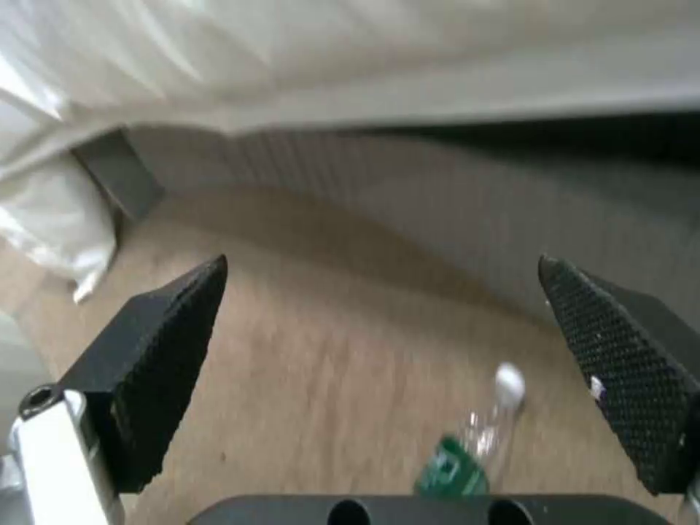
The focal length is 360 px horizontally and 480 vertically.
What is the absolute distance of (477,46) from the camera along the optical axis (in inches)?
10.23

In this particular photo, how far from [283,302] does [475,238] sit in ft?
1.01

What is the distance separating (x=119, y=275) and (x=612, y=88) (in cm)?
83.8

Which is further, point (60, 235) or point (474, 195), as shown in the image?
point (60, 235)

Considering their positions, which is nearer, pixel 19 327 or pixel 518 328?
pixel 518 328

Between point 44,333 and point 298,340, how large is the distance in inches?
22.42

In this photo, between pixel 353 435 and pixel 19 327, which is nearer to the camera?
pixel 353 435

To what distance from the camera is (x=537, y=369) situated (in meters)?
0.43

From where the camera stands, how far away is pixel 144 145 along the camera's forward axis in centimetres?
73.0

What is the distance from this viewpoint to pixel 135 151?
754 mm

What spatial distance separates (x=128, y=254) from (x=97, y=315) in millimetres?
116

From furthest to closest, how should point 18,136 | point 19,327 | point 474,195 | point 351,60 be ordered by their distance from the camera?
point 19,327
point 18,136
point 474,195
point 351,60

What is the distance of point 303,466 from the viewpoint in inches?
17.65

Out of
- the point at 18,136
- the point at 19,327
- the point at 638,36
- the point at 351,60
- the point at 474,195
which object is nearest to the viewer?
the point at 638,36

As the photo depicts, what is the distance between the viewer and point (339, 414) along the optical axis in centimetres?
46.9

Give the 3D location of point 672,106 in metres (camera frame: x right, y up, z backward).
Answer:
(0.225, 0.081, -0.244)

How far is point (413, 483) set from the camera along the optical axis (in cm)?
40.5

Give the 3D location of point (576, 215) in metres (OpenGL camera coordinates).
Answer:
(0.228, 0.034, -0.354)

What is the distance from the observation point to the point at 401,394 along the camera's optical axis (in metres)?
0.46

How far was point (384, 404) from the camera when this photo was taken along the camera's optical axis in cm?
46.0

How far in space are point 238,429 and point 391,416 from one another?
8.53 inches

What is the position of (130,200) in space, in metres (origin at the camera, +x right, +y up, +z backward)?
(-0.490, 0.102, -0.787)

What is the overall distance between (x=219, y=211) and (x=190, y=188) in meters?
0.11
